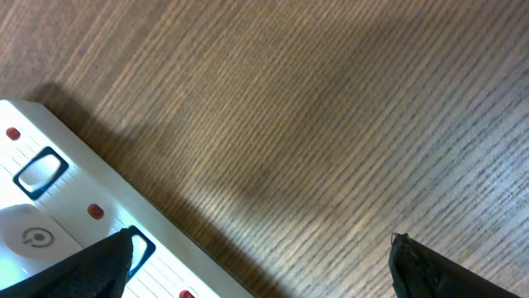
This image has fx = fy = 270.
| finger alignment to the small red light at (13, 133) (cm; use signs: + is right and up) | [-11, +3] |
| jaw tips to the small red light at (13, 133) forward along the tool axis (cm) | 4 |
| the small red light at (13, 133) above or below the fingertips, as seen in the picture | above |
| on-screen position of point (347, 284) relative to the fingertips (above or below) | below |
